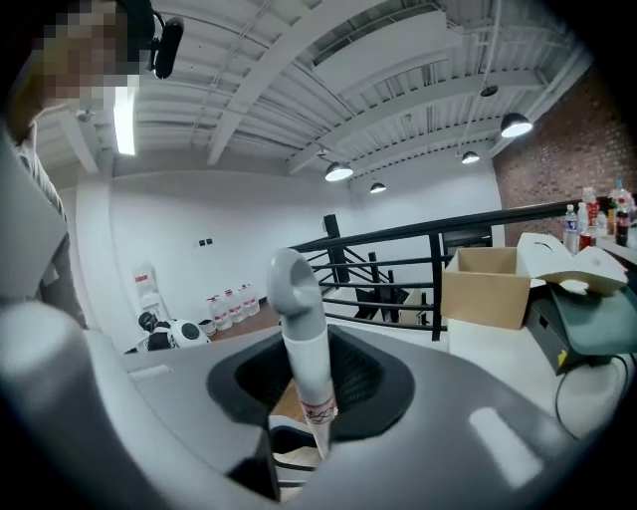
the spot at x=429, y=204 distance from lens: 451 centimeters
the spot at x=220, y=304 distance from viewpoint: 206 centimeters
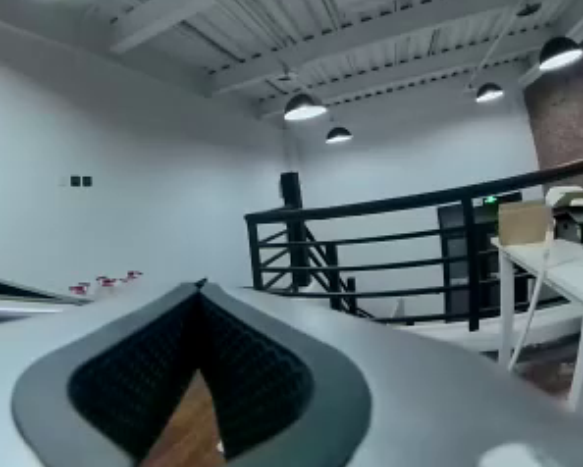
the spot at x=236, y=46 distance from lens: 319 centimeters
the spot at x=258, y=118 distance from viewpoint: 552 centimeters
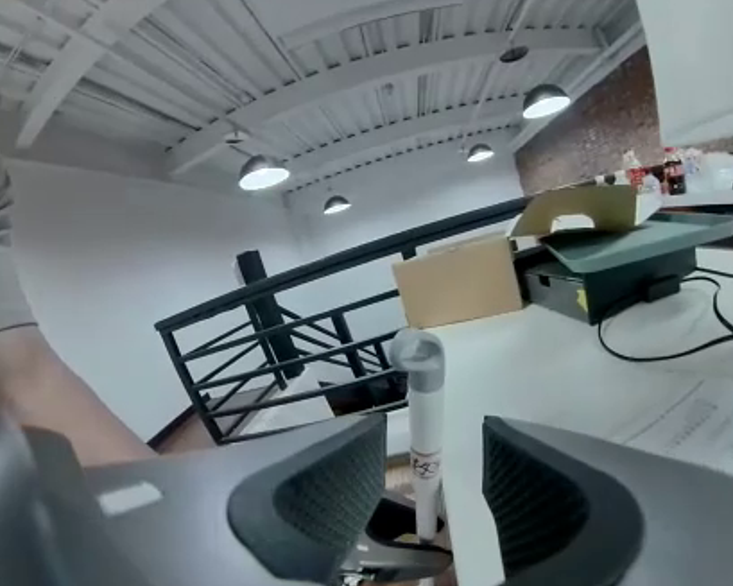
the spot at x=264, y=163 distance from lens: 245 centimeters
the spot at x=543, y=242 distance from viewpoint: 40 centimeters
